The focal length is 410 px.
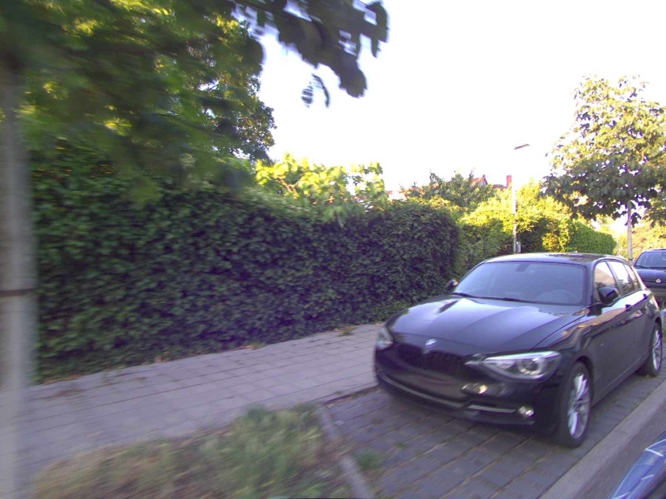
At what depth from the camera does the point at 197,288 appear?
19.0ft

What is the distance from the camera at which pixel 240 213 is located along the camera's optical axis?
20.0ft

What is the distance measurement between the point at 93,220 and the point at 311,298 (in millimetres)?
3673

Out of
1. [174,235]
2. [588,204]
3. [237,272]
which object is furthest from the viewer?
[588,204]

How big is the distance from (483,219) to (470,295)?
10.1 metres

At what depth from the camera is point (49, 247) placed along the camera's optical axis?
474 cm

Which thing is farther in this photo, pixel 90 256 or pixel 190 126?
pixel 90 256

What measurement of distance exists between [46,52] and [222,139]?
4.87 ft

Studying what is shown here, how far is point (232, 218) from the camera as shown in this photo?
595cm

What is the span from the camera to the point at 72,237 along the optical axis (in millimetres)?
4667

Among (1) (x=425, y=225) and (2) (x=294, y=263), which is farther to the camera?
(1) (x=425, y=225)

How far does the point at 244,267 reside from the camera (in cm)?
626

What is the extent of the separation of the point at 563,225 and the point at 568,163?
24.8 ft

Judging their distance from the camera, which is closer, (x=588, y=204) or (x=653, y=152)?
(x=653, y=152)

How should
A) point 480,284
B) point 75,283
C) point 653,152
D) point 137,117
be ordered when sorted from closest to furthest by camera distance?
point 137,117 < point 480,284 < point 75,283 < point 653,152

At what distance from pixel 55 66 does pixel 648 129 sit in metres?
9.30

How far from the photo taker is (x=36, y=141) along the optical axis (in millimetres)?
2763

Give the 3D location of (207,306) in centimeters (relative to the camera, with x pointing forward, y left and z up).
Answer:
(588, 179, -78)

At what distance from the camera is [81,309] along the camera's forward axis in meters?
4.92

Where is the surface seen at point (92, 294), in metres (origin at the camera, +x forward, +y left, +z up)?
(4.96, 2.92, -0.52)

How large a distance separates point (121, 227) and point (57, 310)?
1.20m

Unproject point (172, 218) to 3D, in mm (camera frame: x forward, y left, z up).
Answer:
(5351, 2095, 390)

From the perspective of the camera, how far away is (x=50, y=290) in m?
4.67
